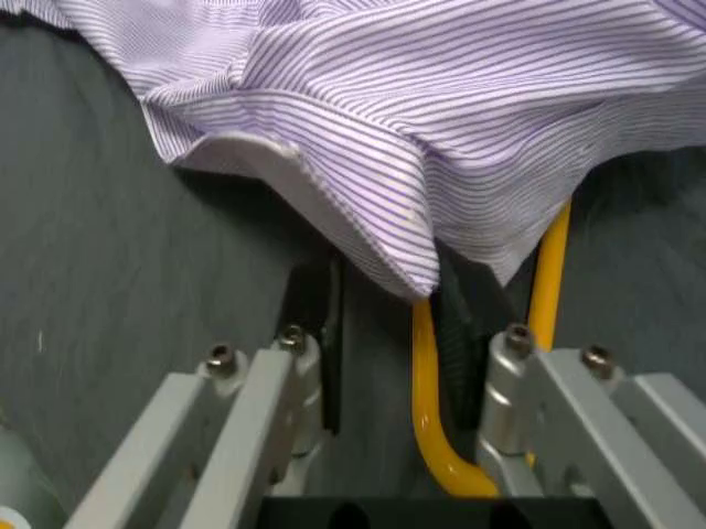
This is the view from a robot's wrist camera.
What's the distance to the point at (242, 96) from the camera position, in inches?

5.0 inches

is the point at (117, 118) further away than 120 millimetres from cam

yep

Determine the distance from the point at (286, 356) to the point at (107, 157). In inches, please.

6.4 inches

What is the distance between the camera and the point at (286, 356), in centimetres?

8.3 centimetres

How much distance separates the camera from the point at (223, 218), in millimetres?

182 millimetres

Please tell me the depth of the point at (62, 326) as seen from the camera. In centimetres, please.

17.2 centimetres

